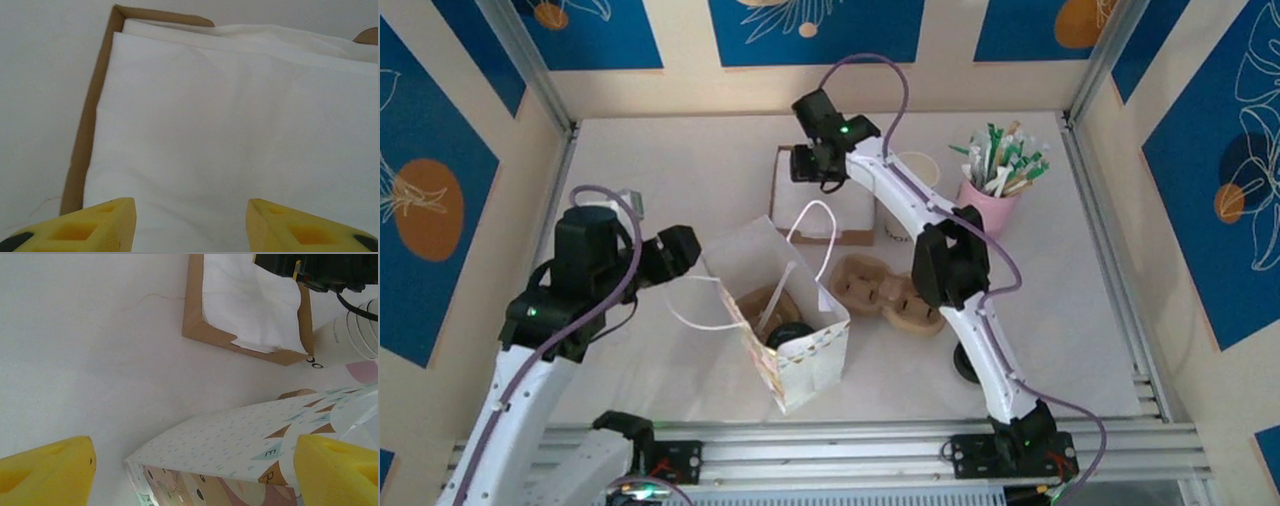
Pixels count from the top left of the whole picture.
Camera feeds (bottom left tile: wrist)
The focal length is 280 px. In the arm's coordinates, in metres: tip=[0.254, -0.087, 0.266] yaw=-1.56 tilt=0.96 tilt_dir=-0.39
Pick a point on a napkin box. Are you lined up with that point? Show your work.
Napkin box: at (193, 316)
Where the gripper would land if it went straight down: (81, 460)
Error right in the picture ≈ 0.117 m
Error up in the picture ≈ 0.184 m
Picture right, in the arm's axes = (cos(yaw), sin(yaw)) = (cos(-1.56), sin(-1.56)) = (0.011, -1.000)
Picture up, in the arm's axes = (-sin(yaw), cos(yaw)) = (1.000, 0.011)
Move = error right · picture right + error up · picture up = 0.117 · (0.011, -1.000) + 0.184 · (1.000, 0.011) = (0.185, -0.115) m
New position = tip + move = (0.254, -0.087) + (0.185, -0.115) = (0.439, -0.202) m
Length of the move = √(0.185² + (-0.115)²) = 0.218 m
Lined up (within 0.02 m)? 0.218 ≥ 0.02, so no
